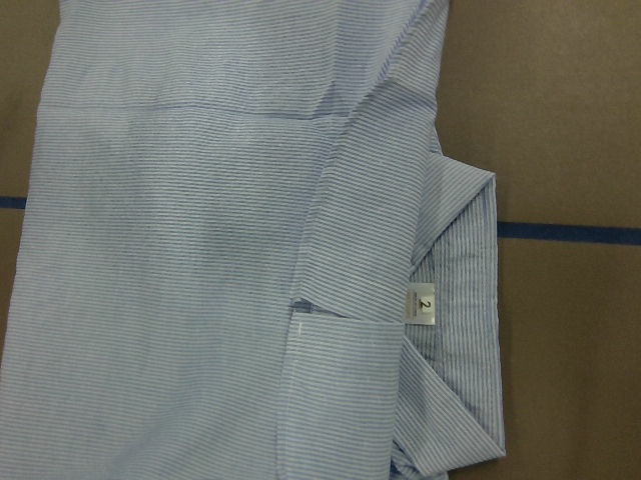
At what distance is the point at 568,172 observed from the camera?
283 mm

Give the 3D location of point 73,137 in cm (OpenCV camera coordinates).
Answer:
(-20.2, -8.2, 37.6)

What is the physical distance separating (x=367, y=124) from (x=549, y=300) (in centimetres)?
15.4

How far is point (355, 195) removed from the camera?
0.966ft

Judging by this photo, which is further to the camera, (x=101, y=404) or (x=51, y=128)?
(x=51, y=128)

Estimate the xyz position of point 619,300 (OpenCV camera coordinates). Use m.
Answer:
(0.172, 0.036, 0.267)

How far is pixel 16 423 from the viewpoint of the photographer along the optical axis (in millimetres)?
337

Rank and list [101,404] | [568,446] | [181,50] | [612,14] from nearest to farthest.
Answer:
[568,446]
[612,14]
[101,404]
[181,50]

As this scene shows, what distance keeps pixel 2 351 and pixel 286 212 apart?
0.26 m

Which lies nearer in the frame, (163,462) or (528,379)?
(528,379)

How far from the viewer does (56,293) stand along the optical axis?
0.35 meters

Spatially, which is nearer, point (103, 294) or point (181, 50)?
point (103, 294)

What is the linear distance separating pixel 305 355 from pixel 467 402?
0.10m

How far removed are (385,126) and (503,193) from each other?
0.09 m

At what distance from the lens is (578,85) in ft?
0.95

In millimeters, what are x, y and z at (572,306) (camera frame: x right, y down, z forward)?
(148, 40, 272)

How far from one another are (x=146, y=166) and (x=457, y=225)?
9.11 inches

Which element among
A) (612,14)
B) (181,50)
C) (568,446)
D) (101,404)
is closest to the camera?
(568,446)

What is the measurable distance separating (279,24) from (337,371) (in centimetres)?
25.0

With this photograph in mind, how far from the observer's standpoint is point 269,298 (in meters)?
0.31

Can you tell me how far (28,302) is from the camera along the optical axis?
0.35 m

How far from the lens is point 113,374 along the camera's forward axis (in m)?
0.32

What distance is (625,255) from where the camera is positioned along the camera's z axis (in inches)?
10.59
